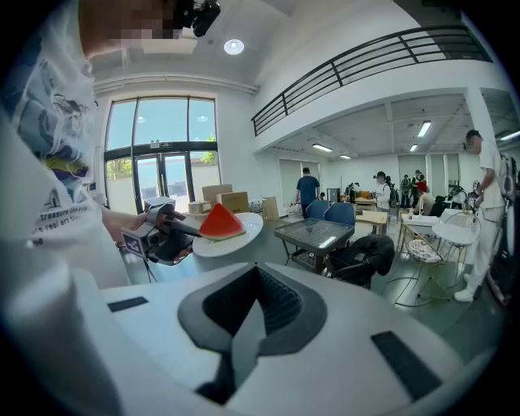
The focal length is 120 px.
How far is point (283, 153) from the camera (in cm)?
467.6
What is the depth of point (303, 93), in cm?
212.5
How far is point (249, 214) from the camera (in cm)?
28.3
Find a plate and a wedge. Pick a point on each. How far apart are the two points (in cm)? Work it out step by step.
Plate: pixel (243, 232), depth ≈ 23.1 cm
Wedge: pixel (221, 223), depth ≈ 22.8 cm
Offset in the image plane ≈ 4.6 cm
Depth offset = 23.1 − 22.8 = 0.3 cm
Total distance = √(offset in the image plane² + depth offset²) = √(4.6² + 0.3²) = 4.6 cm
